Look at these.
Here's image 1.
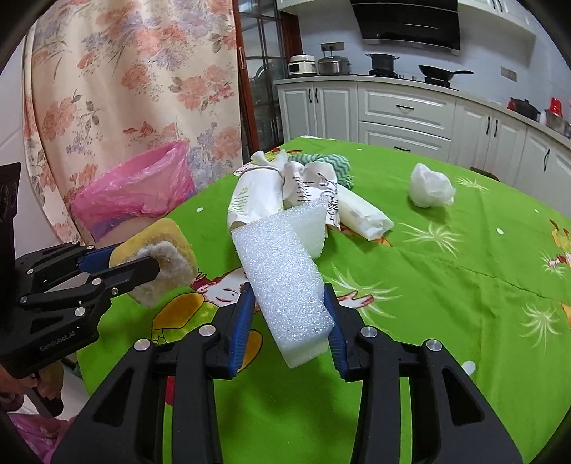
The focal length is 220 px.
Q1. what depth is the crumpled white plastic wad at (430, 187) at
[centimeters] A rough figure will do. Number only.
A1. 21

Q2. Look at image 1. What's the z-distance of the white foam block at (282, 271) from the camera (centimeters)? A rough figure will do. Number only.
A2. 11

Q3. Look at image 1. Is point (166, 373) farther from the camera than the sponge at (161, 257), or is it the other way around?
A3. sponge at (161, 257)

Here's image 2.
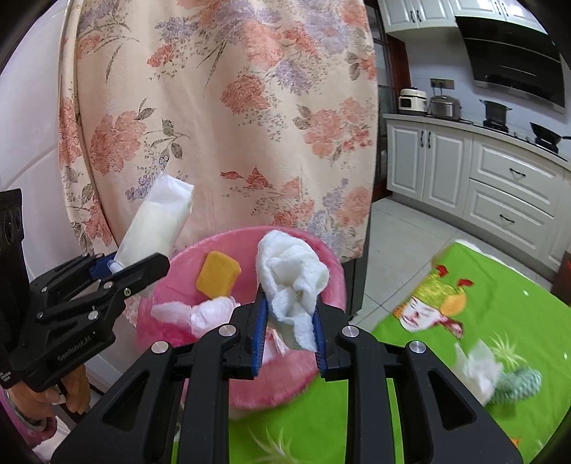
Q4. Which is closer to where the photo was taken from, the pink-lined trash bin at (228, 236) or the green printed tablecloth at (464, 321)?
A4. green printed tablecloth

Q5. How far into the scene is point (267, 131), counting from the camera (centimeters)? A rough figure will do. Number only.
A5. 34

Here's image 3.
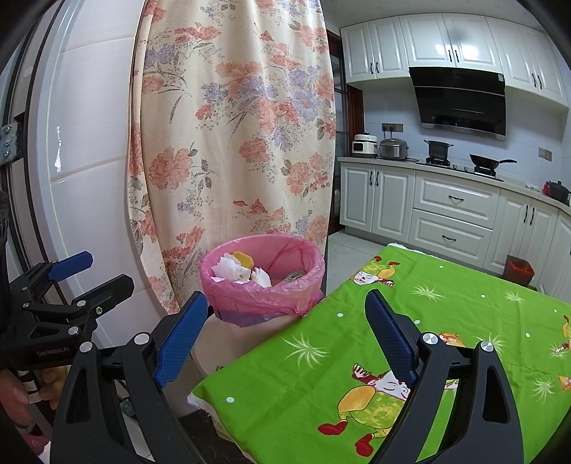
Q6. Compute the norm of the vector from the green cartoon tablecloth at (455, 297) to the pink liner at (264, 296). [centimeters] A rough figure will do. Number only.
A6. 39

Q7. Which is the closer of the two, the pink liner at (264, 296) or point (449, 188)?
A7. pink liner at (264, 296)

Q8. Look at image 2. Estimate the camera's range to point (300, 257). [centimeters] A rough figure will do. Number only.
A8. 10

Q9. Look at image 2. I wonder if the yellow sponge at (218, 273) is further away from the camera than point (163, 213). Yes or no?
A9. yes

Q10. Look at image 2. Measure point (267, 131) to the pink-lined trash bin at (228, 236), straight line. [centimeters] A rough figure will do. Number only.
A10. 18

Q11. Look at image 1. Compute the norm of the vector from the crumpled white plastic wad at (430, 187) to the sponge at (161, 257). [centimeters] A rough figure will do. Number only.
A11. 27

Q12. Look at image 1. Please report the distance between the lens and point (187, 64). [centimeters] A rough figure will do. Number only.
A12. 45

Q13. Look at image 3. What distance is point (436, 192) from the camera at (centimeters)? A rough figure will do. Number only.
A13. 141

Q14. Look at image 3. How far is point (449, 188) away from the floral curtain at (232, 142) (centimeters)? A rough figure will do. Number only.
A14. 159

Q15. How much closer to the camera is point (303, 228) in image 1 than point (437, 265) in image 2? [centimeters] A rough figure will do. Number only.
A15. 15

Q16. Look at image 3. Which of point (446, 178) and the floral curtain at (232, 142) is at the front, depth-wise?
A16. floral curtain at (232, 142)

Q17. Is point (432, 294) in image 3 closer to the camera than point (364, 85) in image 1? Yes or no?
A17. yes

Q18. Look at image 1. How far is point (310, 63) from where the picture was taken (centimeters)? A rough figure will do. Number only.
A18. 154

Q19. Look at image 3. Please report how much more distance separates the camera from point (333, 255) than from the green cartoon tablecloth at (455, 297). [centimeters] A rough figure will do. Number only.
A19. 153

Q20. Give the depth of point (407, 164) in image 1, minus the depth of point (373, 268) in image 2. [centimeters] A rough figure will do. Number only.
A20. -85

